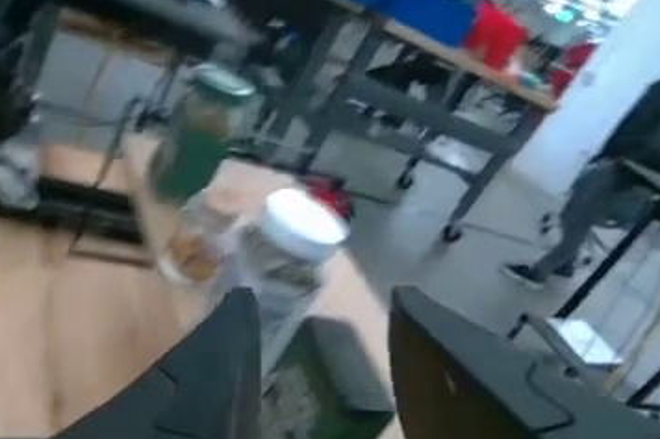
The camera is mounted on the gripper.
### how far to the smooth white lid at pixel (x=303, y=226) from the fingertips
About 0.198 metres

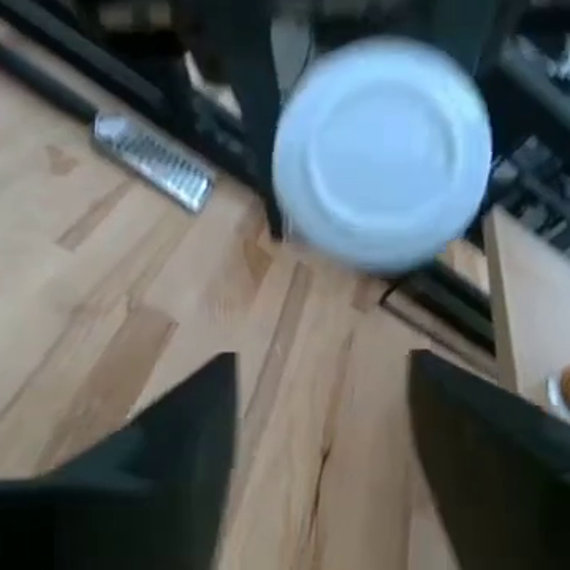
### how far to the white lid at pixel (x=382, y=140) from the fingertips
About 0.049 metres

